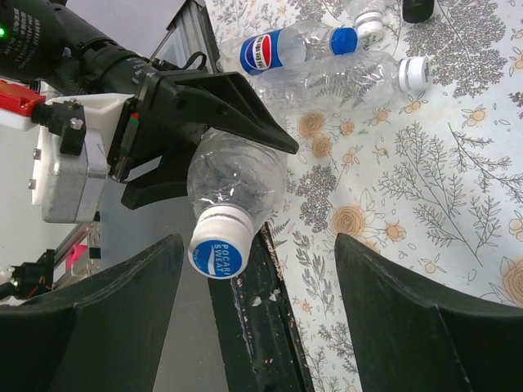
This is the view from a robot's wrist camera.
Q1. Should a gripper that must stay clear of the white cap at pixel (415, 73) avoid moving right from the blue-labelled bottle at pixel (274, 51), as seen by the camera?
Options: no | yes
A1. yes

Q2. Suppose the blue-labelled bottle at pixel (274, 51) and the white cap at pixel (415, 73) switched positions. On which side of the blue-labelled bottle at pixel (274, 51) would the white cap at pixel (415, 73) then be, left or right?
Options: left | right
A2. left

